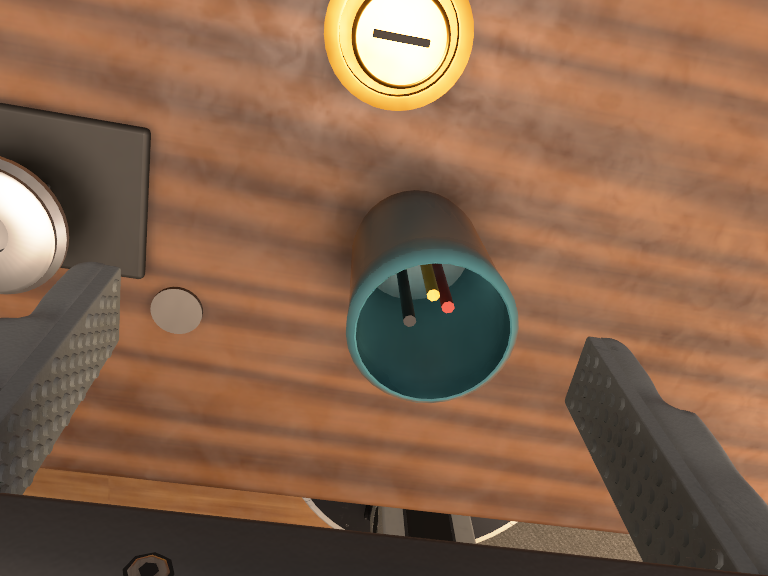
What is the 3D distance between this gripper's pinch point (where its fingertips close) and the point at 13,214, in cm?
41.9

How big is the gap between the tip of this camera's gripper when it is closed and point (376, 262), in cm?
31.7

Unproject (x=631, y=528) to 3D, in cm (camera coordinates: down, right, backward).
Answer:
(4.7, 4.8, -13.2)

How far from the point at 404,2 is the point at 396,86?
0.06m

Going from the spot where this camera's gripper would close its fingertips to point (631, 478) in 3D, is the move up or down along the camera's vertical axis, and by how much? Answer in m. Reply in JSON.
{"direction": "down", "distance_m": 0.026}

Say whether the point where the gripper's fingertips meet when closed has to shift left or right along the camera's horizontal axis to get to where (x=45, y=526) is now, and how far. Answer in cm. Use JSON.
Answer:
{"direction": "left", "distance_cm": 2.8}

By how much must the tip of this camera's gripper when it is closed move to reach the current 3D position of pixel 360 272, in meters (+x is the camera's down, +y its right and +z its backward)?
(-0.023, -0.011, -0.334)

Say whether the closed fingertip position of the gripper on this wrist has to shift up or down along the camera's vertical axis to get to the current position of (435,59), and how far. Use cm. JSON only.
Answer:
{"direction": "up", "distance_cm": 18.8}

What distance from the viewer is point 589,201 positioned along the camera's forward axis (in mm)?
616

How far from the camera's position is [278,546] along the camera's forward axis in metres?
0.07

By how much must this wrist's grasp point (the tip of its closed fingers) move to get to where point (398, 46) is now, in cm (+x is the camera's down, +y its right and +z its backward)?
(-19.6, 1.8, -35.2)

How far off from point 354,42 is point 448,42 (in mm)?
72

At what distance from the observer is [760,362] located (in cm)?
69.9

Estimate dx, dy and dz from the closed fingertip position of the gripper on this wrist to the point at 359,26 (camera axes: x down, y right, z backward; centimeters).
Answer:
(-20.8, -1.2, -34.5)

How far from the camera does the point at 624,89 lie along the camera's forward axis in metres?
0.57

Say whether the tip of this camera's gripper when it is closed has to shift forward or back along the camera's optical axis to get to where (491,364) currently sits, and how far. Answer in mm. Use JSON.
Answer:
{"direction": "forward", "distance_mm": 345}

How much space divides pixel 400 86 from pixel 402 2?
6.1cm

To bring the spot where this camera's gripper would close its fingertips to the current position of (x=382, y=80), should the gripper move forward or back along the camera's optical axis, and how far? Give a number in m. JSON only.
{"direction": "forward", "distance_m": 0.362}

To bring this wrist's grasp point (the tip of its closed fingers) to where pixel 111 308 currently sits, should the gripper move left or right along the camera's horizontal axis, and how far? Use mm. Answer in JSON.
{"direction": "left", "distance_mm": 54}

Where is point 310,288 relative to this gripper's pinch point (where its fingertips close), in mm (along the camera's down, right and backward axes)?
(-12, -63, -478)
